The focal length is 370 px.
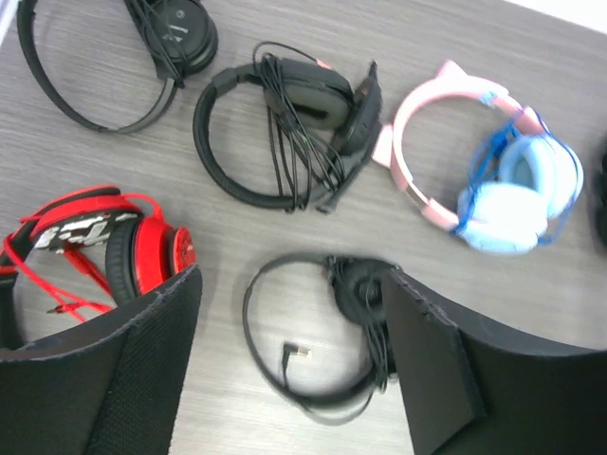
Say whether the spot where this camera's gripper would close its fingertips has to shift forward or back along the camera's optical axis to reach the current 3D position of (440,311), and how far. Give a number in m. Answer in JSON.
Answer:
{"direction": "back", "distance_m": 0.049}

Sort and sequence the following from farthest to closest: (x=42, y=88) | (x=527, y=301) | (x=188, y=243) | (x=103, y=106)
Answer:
(x=527, y=301), (x=103, y=106), (x=42, y=88), (x=188, y=243)

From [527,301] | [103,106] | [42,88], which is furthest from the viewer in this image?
[527,301]

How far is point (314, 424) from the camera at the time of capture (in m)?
0.362

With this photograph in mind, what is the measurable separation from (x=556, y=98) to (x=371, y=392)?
434 mm

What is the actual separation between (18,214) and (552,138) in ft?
1.776

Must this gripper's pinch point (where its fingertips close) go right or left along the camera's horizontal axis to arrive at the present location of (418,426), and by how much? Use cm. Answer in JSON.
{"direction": "right", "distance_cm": 3.8}

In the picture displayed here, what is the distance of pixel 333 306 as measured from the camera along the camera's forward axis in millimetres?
385

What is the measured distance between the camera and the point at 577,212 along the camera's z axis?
450 mm

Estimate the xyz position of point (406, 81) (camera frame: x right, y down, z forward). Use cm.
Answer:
(12.2, -17.8, 44.4)

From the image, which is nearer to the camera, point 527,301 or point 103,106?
point 103,106

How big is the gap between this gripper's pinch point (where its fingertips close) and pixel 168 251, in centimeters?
18.6

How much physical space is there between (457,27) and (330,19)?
0.166 metres

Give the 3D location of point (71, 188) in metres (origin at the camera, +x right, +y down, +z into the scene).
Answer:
(-0.230, -0.041, 0.365)

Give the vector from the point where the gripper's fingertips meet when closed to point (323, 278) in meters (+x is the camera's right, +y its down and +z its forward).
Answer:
(0.024, 0.032, 0.239)

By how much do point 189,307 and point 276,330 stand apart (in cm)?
25.1

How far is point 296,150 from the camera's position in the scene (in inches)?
15.72

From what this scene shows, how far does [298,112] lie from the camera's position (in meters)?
0.371

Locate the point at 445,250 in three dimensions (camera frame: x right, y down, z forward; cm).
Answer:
(15.7, 2.4, 41.5)

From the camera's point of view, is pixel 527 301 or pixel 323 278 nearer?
pixel 323 278

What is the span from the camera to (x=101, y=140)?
1.238 ft

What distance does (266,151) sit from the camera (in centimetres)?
40.2

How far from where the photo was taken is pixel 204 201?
1.256ft

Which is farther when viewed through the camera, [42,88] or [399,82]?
[399,82]

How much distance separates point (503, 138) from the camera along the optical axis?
41.7 centimetres

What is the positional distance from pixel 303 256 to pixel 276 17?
28.1 cm

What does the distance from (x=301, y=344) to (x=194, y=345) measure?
0.340 ft
